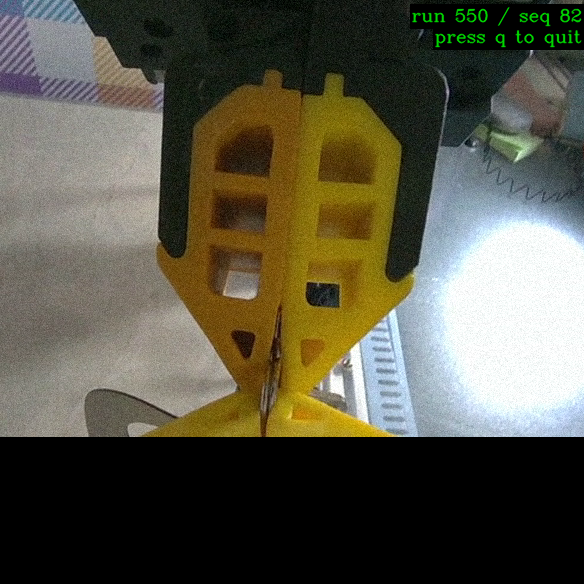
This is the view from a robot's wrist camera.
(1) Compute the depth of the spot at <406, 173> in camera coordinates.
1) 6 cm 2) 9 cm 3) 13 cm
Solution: 2
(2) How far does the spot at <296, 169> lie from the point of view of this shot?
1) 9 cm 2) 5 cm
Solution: 1
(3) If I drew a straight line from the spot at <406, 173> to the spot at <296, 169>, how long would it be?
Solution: 2 cm
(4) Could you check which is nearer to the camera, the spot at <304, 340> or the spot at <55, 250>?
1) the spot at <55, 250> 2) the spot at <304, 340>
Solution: 2
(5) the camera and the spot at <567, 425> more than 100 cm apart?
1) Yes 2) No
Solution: 2
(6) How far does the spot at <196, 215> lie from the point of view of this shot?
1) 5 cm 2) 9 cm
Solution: 2
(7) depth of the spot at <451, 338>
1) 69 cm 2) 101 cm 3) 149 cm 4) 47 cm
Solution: 4
